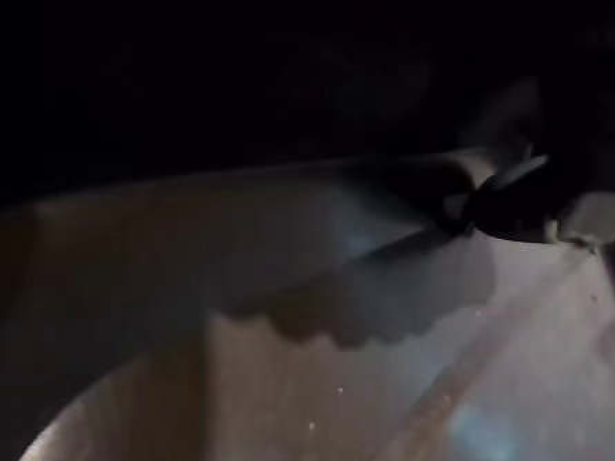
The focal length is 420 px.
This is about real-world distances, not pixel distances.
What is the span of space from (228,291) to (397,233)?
1.85 inches

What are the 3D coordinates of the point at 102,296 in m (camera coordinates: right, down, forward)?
(-0.033, 0.011, 0.069)

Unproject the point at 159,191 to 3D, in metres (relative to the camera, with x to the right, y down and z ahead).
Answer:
(-0.027, -0.007, 0.078)

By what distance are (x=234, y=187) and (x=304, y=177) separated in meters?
0.018

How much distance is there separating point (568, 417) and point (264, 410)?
0.332 feet

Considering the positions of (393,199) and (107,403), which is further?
(393,199)

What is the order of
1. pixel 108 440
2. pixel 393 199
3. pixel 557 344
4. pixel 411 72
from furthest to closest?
pixel 557 344
pixel 393 199
pixel 411 72
pixel 108 440

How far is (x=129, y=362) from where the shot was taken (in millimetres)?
68

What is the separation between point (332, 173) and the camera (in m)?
0.100

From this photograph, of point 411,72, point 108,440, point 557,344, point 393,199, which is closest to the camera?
point 108,440

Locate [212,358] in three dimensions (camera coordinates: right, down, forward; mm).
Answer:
(-18, 24, 76)

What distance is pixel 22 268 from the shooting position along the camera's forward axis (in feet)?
0.206

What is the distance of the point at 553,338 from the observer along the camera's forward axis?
131mm

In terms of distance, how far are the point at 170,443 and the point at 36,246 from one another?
0.038 metres

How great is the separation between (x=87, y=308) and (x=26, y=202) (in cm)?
1.8

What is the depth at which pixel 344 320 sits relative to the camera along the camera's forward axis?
94mm

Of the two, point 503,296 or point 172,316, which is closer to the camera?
point 172,316

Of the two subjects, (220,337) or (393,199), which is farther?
(393,199)

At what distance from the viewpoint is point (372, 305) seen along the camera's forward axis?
9.9cm

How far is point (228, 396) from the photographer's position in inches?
3.00

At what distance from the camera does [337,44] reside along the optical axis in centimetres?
7.0

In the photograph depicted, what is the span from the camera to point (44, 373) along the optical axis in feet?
0.203
